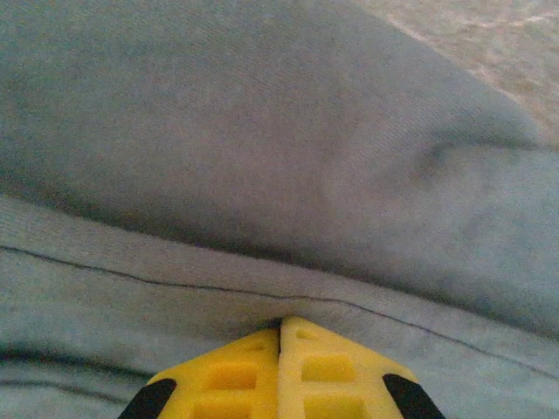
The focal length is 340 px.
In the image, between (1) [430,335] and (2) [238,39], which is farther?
(1) [430,335]

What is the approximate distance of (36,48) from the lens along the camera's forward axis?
7.8cm

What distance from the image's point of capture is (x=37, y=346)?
0.10m

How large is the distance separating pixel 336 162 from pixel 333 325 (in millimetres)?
47

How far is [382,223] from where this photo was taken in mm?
103

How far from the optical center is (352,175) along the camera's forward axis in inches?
3.82

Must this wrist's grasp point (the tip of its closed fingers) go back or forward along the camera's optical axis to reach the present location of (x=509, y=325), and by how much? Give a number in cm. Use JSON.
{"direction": "forward", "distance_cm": 2.4}

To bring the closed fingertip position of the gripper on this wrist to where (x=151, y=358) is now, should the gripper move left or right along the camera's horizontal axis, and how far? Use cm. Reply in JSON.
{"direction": "left", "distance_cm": 3.8}

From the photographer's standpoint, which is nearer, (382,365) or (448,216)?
(382,365)

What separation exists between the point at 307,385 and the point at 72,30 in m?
0.09

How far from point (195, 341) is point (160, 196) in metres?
0.04

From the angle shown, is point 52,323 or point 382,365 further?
point 52,323

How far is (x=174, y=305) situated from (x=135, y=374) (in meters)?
0.03

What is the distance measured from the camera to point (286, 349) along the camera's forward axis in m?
0.07

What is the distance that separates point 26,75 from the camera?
0.262 feet

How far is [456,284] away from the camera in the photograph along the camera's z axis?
0.11 m

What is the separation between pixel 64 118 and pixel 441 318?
0.12 metres

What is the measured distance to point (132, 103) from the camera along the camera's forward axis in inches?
3.32

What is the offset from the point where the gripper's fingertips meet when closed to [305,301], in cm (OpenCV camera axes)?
(0.7, -0.9, 0.4)

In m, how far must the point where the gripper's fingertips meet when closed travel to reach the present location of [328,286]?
0.02

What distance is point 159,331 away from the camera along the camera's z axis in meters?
0.10

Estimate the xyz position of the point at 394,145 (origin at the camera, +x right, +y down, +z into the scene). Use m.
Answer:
(0.033, -0.018, 0.095)

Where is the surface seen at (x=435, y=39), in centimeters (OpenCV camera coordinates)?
(4.1, -4.4, 8.7)

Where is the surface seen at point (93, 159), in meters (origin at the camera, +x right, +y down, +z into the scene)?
(-0.047, -0.013, 0.088)

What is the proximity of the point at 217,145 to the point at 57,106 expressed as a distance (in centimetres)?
3.9
